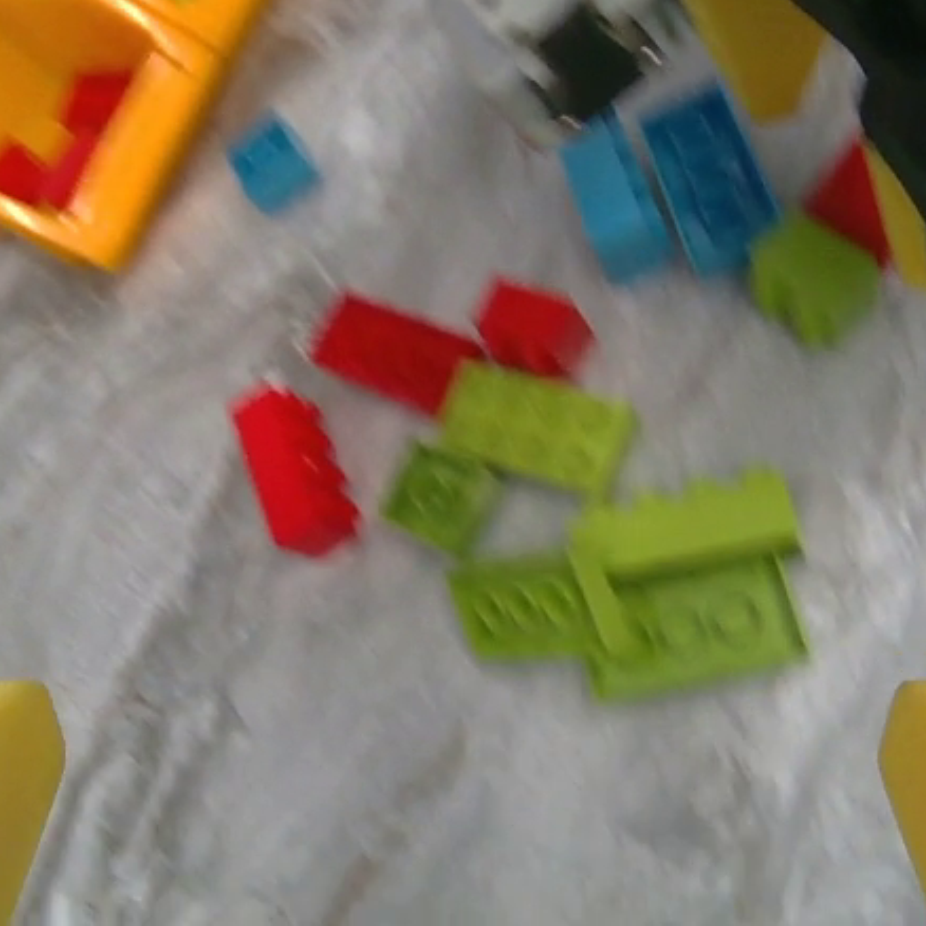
depth from camera for the orange bin at (161,146)
Reply in plain English.
It's 39.8 centimetres away.

For the next grasp on the orange bin at (161,146), shift left or shift right? Reply in plain English.
I'm going with left.

